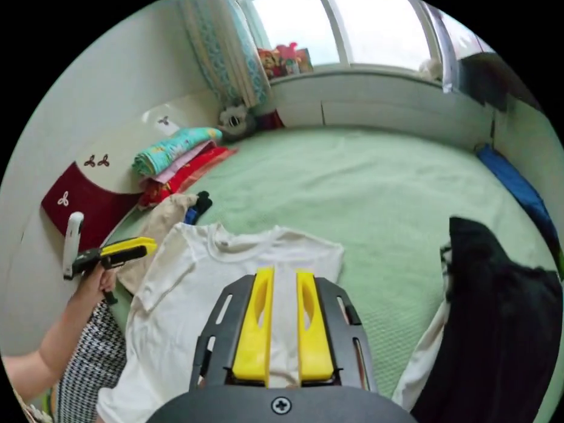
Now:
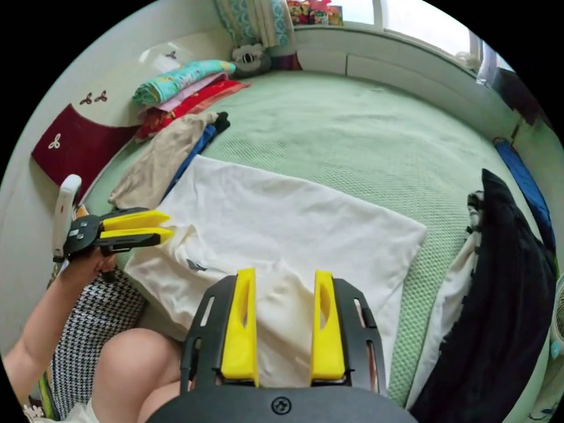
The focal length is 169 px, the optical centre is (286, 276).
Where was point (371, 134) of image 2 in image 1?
[340, 196]
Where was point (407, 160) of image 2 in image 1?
[377, 218]
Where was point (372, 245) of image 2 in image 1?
hidden
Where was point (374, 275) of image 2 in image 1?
hidden
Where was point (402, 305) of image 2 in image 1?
hidden
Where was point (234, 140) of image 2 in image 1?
[213, 222]
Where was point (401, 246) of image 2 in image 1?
hidden
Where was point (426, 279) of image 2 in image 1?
[391, 365]
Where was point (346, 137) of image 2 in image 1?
[313, 206]
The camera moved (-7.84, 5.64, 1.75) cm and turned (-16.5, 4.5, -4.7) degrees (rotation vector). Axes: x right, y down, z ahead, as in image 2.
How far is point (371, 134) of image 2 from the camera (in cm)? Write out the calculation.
In image 1: (340, 196)
Lens distortion: too large to triangulate
Depth by eye ~ 27.8 cm
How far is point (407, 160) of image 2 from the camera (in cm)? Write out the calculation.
In image 1: (377, 218)
Lens distortion: too large to triangulate
Depth by eye ~ 24.1 cm
